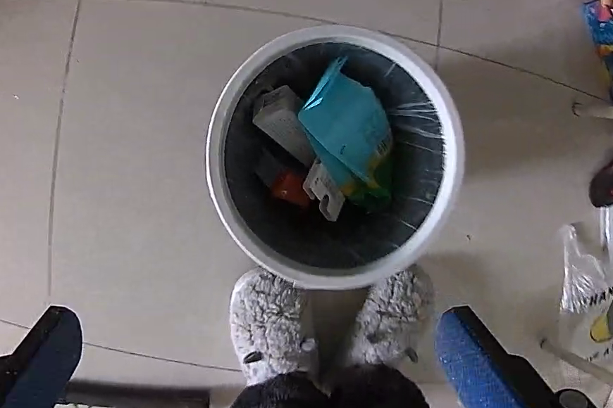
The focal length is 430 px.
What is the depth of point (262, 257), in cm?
40.3
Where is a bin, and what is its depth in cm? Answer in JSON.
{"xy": [335, 157], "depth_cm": 47.5}
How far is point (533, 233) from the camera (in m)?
0.69
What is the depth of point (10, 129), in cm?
65.4
